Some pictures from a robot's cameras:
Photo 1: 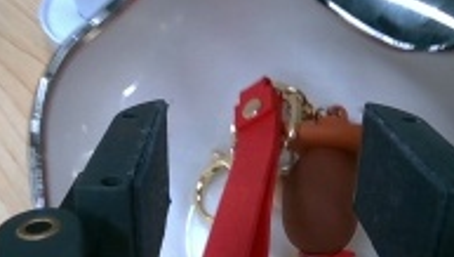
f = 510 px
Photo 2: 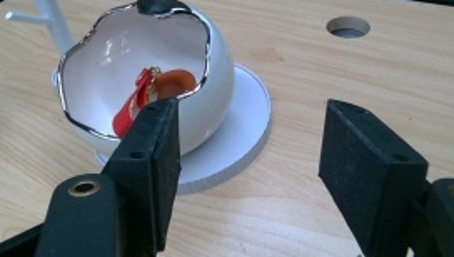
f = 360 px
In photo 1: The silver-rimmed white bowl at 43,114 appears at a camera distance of 0.14 metres.
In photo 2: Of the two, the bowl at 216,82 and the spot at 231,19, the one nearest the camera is the bowl at 216,82.
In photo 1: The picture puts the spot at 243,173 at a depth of 0.15 metres.
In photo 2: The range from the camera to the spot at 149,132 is 0.08 metres.
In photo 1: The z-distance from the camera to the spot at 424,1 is 0.10 metres.
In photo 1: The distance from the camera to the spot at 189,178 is 0.19 metres.
